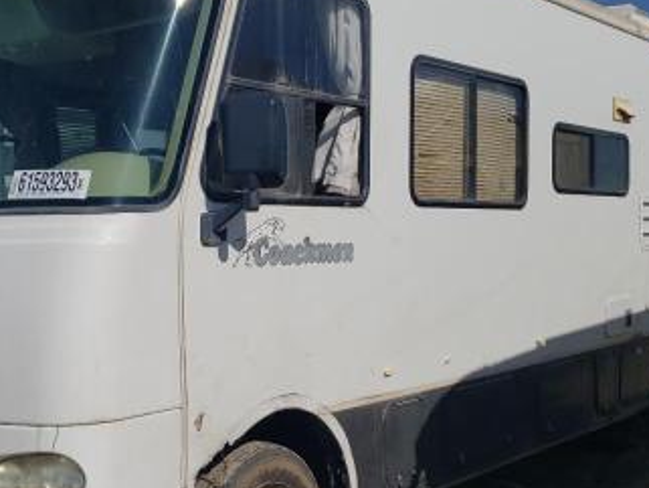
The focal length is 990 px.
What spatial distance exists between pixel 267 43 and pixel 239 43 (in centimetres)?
20

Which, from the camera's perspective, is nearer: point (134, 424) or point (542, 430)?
point (134, 424)

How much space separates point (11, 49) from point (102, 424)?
173 cm

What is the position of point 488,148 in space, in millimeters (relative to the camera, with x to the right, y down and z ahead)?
(902, -527, 5632)

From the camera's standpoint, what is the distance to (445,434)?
17.2 ft

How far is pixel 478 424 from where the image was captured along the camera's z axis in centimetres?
551

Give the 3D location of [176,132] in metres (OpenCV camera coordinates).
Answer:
(-0.55, -0.42, 3.68)

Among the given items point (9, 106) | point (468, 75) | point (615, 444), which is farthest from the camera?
point (615, 444)

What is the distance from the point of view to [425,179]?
507cm

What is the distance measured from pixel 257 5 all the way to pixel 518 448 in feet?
10.4

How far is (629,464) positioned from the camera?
7898mm

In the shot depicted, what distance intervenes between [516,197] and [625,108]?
1.77m

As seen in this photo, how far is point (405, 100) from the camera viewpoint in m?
4.93

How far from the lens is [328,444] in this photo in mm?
4519

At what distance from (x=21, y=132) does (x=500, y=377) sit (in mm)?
3100

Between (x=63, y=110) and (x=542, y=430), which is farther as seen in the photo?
(x=542, y=430)

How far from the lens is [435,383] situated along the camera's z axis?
16.9ft

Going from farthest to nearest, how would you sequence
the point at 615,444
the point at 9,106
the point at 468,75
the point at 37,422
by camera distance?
the point at 615,444 > the point at 468,75 > the point at 9,106 > the point at 37,422

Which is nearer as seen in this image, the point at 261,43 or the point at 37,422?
the point at 37,422

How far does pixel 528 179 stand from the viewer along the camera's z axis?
5980 millimetres

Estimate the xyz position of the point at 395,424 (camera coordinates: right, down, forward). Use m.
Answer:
(0.34, 0.88, 4.85)

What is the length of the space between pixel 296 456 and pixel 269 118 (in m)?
1.55

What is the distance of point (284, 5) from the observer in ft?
13.8
